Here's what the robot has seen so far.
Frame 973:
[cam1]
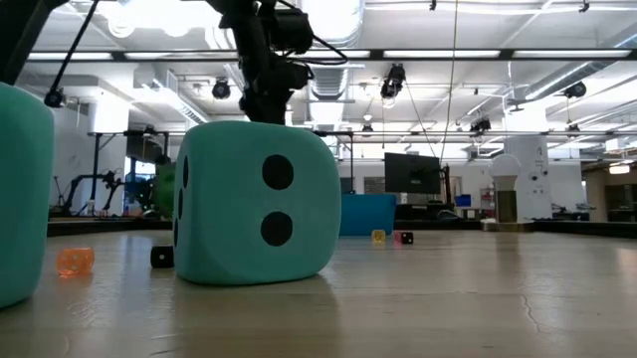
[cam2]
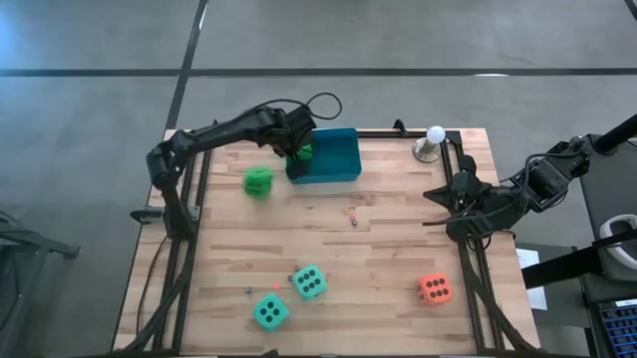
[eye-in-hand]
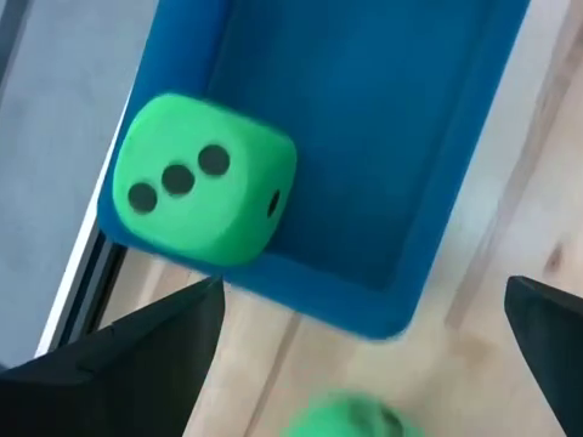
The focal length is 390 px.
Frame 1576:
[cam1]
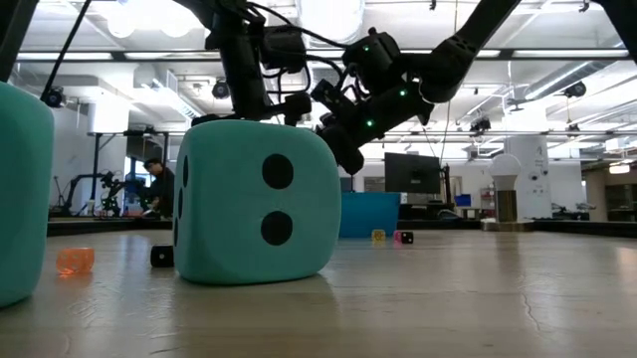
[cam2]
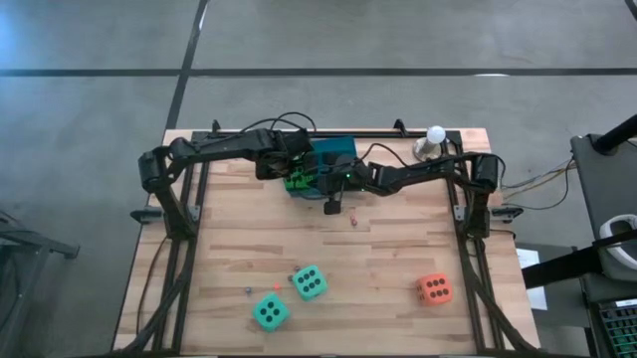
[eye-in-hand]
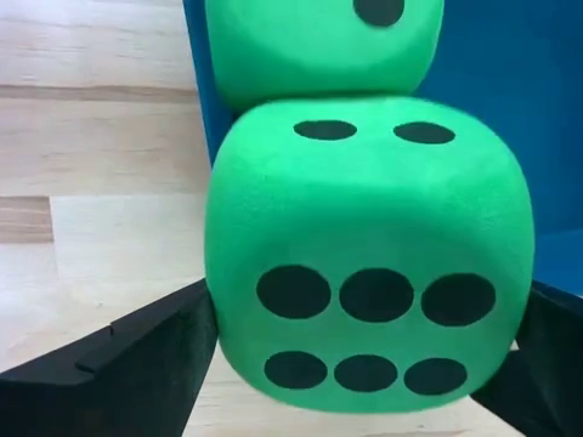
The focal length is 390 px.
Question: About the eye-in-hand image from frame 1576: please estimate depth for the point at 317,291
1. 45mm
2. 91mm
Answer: 2.

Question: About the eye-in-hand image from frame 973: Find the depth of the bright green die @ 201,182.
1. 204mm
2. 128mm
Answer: 1.

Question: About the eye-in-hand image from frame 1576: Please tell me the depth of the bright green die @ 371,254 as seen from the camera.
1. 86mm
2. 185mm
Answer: 1.

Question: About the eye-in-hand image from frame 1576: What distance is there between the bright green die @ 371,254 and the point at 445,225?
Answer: 17mm.

